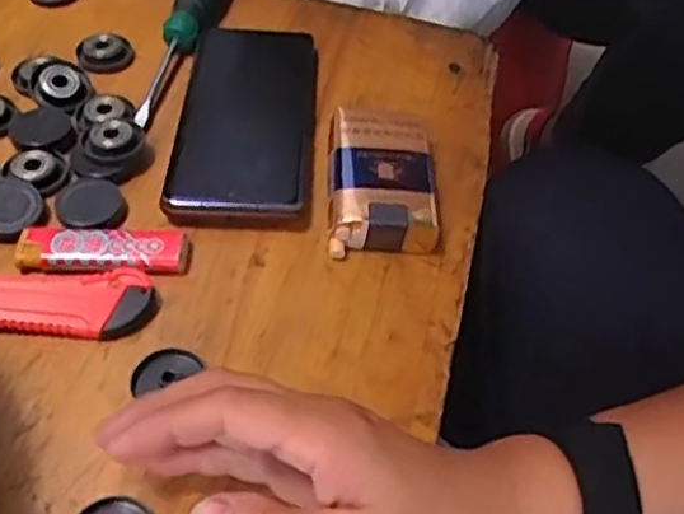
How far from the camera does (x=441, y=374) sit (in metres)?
0.383

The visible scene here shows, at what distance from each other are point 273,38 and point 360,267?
0.185 m

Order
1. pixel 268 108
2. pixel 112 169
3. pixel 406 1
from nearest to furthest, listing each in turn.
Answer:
pixel 112 169 → pixel 268 108 → pixel 406 1

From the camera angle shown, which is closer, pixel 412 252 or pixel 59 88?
pixel 412 252

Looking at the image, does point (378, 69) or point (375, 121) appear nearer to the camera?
point (375, 121)

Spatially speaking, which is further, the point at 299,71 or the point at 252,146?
the point at 299,71

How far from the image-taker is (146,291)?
0.390 metres

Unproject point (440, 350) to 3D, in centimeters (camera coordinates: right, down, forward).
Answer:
(4.7, 4.4, 39.1)

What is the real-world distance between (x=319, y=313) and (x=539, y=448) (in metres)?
0.131

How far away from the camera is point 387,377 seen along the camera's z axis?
1.251ft

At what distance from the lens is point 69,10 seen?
1.796 ft

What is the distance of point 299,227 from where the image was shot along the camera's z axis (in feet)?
1.421

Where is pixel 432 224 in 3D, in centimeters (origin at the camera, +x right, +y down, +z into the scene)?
(4.6, -1.7, 41.3)

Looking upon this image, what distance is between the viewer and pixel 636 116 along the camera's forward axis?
943mm

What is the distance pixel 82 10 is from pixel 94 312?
0.258 m

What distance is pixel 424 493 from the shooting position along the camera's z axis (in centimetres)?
27.8

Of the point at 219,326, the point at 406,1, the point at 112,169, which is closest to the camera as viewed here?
the point at 219,326

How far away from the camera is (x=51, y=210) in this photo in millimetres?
424

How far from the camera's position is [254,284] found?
15.99 inches

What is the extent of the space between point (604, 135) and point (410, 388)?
70.0cm

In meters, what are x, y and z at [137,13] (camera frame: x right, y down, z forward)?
(-0.135, -0.162, 0.542)

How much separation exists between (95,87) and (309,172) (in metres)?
0.150

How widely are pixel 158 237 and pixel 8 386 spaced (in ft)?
0.318
